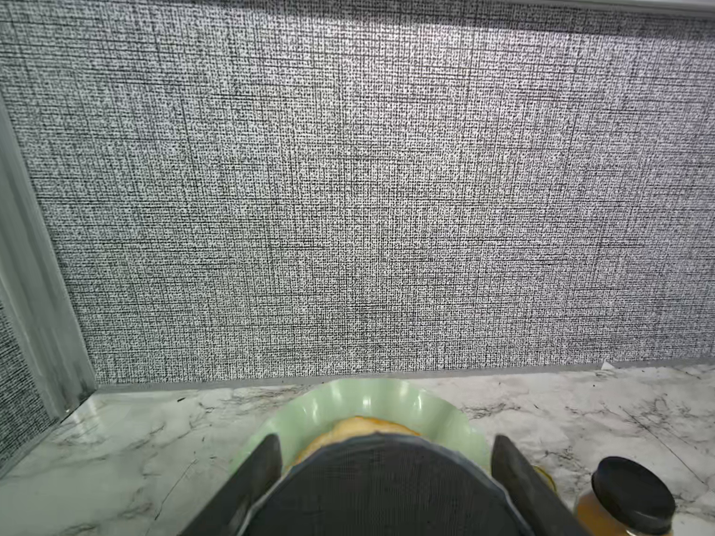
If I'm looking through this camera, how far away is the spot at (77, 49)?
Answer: 362 mm
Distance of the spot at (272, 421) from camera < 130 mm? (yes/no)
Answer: No
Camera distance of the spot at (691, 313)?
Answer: 478 mm
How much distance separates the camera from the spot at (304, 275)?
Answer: 456 mm
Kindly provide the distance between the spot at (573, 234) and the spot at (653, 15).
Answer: 259 mm
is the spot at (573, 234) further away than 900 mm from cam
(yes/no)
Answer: No
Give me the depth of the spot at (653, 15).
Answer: 356 mm
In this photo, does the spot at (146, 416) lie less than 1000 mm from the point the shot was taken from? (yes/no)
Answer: Yes
